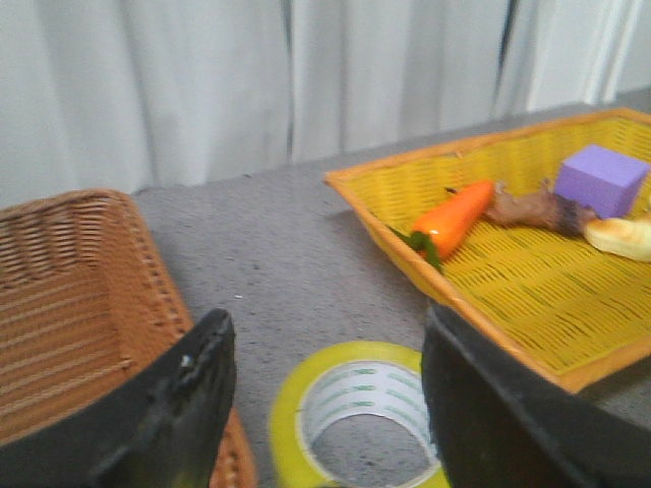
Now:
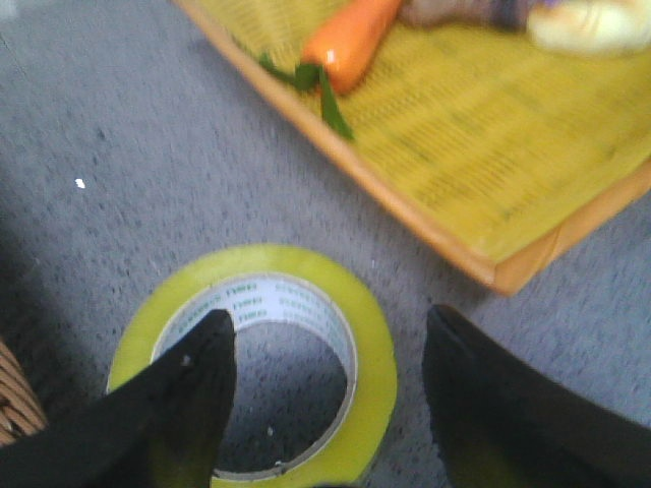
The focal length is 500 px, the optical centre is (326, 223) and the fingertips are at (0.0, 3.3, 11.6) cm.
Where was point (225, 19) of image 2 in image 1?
[361, 200]
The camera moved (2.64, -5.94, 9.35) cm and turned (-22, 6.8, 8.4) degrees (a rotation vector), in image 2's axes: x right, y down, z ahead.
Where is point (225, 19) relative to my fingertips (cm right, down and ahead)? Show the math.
In image 1: (361, 200)
Lens distortion: small
Without the rotation = (361, 200) rotated by (22, -6.8, -8.4) degrees = (282, -7)
Shift in x = 282 − 225 = 57 px
Pixels from centre = 282 − 326 = -44 px
Depth = (focal length × move right − pixels from centre × move ahead) / shift = (500 × 2.64 − (-44) × 9.35) / 57 = (1320 − (-411.4)) / 57 = 1731.4 / 57 = 30.4 cm
Right of the camera = (x − centre x) × depth / focal length = (225 − 326) × 30.4 / 500 = -6.1 cm
Down from the camera = (y − centre y) × depth / focal length = (19 − 223) × 30.4 / 500 = -12.4 cm
From the fingertips = (right, down, depth) − fingertips = (-6.1, -12.4, 30.4) − (0.0, 3.3, 11.6) = (-6.1, -15.7, 18.8) cm
Between the fingers? no
